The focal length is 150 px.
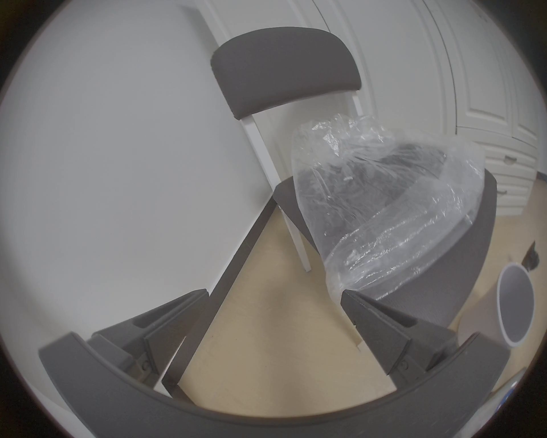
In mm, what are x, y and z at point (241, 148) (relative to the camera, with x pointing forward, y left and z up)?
(803, 189, 421)

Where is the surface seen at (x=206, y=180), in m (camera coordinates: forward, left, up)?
(0.616, 0.301, 0.175)

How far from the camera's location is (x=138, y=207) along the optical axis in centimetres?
37.4

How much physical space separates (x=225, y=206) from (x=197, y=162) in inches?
9.80

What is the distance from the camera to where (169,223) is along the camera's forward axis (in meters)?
0.472

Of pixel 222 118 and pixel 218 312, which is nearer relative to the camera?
pixel 218 312

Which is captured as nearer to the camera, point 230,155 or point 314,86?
point 314,86

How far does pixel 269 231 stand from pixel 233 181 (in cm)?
37.8

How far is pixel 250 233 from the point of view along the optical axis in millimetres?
859

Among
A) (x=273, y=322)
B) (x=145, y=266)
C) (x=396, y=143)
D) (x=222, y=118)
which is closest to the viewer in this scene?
(x=396, y=143)

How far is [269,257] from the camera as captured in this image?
0.767 meters

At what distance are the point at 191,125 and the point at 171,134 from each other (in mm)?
123

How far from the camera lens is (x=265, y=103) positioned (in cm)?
26.6

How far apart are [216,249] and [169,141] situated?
49.8 centimetres

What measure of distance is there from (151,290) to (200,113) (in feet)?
2.539

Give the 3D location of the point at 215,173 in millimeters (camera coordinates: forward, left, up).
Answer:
(659, 275, 220)

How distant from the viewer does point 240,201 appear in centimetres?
80.3

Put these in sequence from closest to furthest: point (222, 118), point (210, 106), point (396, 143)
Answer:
point (396, 143), point (210, 106), point (222, 118)

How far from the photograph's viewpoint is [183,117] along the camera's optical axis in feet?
1.593

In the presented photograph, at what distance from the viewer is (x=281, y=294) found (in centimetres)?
58.2

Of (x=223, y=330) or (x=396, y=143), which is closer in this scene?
(x=396, y=143)

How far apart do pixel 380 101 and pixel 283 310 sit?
840 millimetres

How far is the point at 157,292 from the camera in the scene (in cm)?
40.9
